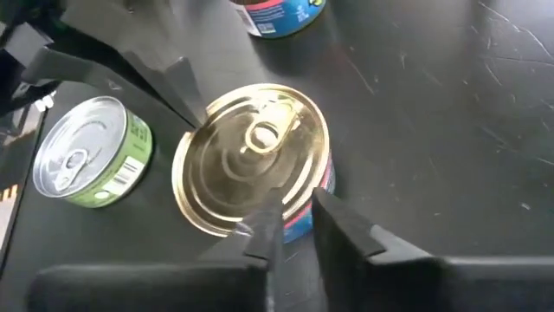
- To slide the blue-and-red labelled round can located at <273, 18> away from the silver lid located at <81, 143>, which way should I push it, left or right, from the camera's view?
- Right.
- To line up the gripper with the silver lid located at <81, 143>, which way, left or right, should the silver lid located at <81, 143> be moved in the camera's view?
- Right.
